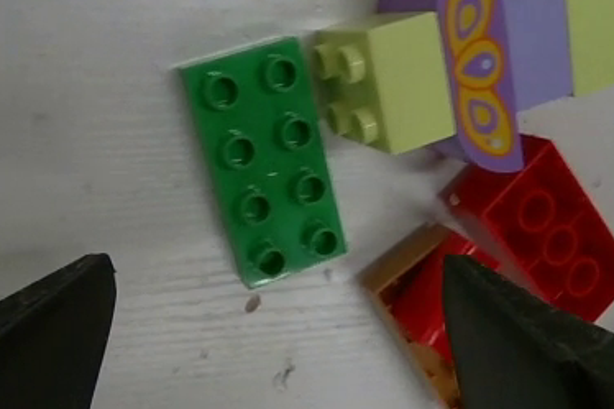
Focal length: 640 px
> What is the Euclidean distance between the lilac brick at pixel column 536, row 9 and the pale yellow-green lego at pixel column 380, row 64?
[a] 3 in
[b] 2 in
[b]
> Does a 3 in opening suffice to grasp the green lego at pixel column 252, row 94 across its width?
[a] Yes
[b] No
[a]
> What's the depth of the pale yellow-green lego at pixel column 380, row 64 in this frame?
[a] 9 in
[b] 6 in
[b]
